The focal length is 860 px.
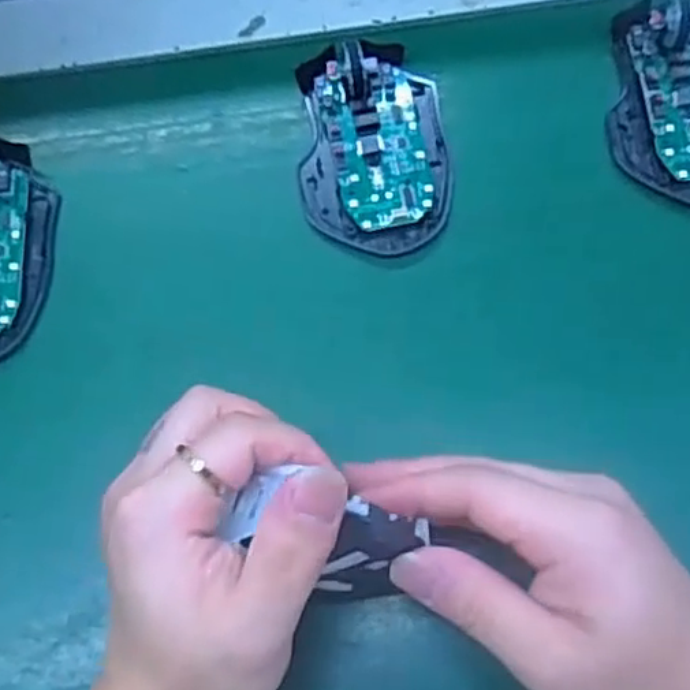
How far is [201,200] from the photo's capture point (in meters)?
0.437

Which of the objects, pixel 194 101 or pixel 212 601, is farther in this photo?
pixel 194 101

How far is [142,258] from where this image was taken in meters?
0.426

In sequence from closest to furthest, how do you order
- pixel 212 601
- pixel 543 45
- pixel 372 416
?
pixel 212 601 → pixel 372 416 → pixel 543 45

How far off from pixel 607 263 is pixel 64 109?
11.36 inches

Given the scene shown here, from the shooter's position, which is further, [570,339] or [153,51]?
[153,51]

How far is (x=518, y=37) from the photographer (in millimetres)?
449

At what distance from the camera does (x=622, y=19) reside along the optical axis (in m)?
0.438

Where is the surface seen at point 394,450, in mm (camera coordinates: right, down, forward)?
(23, 49, 394)

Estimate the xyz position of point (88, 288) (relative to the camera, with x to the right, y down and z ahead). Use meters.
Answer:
(-0.125, -0.027, 0.422)

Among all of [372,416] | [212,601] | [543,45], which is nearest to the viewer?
[212,601]

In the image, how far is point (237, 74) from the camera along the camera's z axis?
460mm

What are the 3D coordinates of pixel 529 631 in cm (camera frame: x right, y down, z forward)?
(6.1, 9.5, 27.9)

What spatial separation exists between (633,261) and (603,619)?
193mm

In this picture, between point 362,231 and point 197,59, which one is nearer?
point 362,231

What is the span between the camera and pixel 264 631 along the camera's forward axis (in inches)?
10.20

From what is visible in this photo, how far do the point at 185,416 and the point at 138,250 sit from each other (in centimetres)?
14.3

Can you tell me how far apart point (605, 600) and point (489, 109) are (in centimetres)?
26.2

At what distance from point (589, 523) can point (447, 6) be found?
0.306 m

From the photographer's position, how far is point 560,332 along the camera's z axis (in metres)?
0.400

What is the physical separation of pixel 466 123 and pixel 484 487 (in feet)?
0.710

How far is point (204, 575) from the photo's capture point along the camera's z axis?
0.895 feet

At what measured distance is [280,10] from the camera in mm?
470
